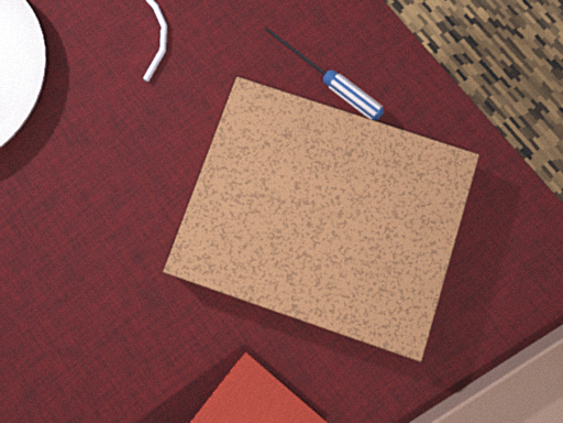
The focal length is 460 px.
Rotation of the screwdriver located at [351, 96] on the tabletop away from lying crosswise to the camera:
39 deg
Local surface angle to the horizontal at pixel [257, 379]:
35 deg
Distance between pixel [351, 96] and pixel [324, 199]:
0.110 m
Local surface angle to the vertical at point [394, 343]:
90 deg
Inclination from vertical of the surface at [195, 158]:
90 deg
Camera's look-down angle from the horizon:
81 deg
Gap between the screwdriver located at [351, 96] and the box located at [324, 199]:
0.008 m
